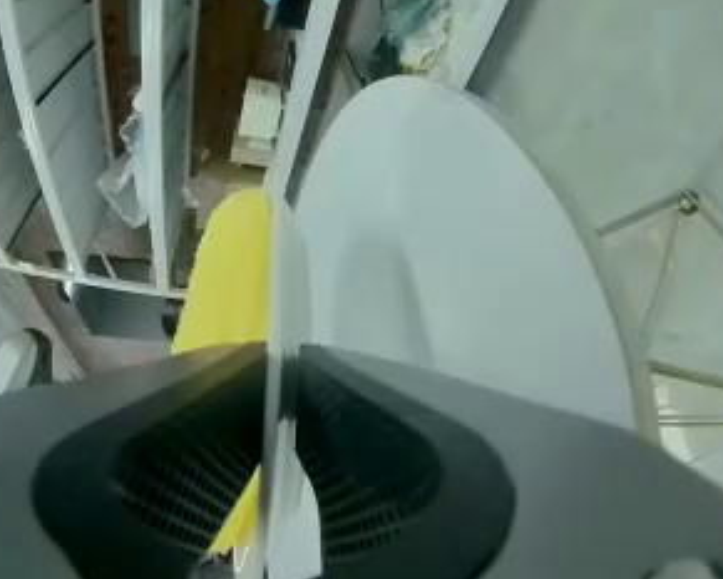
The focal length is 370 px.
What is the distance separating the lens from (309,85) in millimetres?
883

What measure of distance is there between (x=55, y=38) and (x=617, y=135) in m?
1.613

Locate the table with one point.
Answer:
(455,254)

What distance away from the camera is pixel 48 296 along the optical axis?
9.343ft

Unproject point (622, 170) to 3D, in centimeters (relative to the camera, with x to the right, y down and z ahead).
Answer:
(54.1, -20.3, 69.3)

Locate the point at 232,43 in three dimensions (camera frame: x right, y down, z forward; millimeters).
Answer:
(-512, -987, 1241)

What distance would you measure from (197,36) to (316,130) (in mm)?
713

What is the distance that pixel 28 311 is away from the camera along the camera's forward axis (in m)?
2.848

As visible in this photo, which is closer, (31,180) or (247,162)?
(247,162)

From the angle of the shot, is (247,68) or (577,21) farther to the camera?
(247,68)

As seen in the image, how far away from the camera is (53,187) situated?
1.032 m

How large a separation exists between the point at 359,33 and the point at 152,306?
216.8cm

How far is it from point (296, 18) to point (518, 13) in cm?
63.7

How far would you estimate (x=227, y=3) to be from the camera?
1.090 metres

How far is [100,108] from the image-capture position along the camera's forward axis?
4.294 ft

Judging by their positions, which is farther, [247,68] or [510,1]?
[247,68]

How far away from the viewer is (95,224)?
1.580 m

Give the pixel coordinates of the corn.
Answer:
[227,264]

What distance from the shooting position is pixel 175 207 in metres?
1.562
